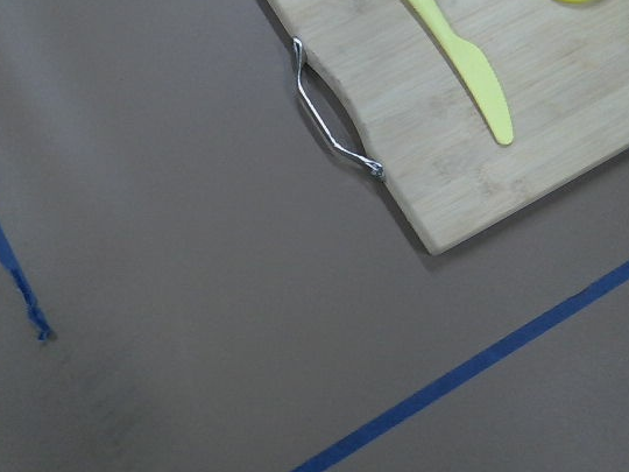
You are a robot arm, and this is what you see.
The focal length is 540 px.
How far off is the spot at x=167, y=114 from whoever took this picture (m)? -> About 0.369 m
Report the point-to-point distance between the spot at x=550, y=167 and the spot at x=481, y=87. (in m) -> About 0.068 m
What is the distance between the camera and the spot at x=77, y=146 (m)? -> About 0.362 m
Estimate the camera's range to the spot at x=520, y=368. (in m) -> About 0.331 m
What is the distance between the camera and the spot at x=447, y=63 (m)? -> About 0.365 m
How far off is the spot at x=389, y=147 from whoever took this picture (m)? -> About 0.350 m
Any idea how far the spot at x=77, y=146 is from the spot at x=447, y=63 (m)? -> About 0.253 m
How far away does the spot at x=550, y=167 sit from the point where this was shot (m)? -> About 0.348 m
